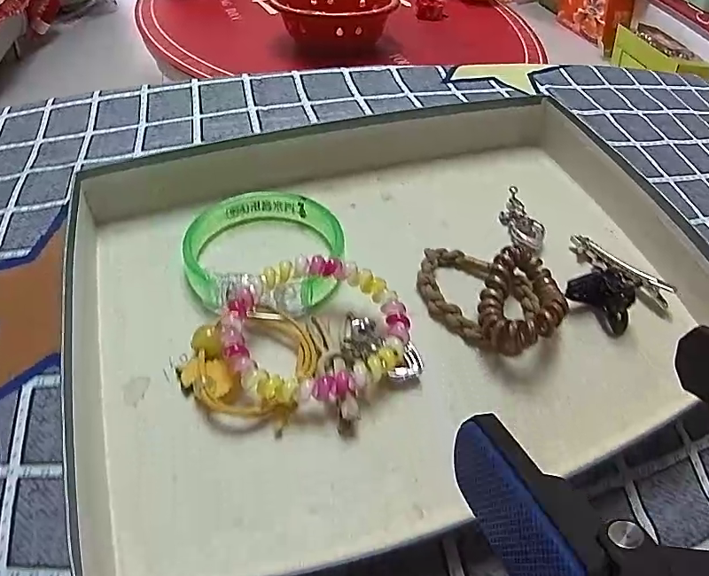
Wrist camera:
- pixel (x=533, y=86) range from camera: 41.3 centimeters.
